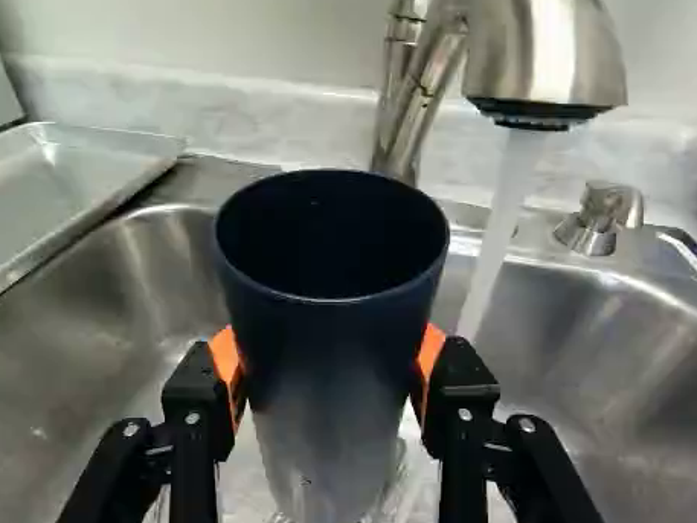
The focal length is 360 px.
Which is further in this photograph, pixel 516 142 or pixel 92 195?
pixel 92 195

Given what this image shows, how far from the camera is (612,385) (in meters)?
0.357

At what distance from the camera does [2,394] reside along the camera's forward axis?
0.253m

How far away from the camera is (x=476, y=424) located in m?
0.124

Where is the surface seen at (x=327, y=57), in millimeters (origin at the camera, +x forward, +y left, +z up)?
(407, 25, 229)

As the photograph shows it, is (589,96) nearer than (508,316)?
Yes

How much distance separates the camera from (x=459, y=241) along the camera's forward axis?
0.356 m

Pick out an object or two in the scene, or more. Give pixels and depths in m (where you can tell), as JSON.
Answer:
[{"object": "cup", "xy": [330, 320]}, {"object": "faucet", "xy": [540, 31], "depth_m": 0.120}, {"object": "small pump", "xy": [600, 218], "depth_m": 0.348}]

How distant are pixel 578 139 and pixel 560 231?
10.5cm

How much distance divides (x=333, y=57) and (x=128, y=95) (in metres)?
0.264

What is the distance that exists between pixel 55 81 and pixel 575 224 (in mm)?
638

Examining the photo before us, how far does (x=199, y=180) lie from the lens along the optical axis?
0.414 metres

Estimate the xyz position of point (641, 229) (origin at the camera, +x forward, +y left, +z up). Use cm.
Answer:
(40.3, -30.9, 3.4)

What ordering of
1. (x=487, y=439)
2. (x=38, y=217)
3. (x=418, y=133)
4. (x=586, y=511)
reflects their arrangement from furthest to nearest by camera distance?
(x=38, y=217)
(x=418, y=133)
(x=487, y=439)
(x=586, y=511)

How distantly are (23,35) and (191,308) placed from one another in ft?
1.400

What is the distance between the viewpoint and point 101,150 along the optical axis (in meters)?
0.448

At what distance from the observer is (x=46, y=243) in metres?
0.261

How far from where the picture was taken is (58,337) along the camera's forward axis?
11.48 inches
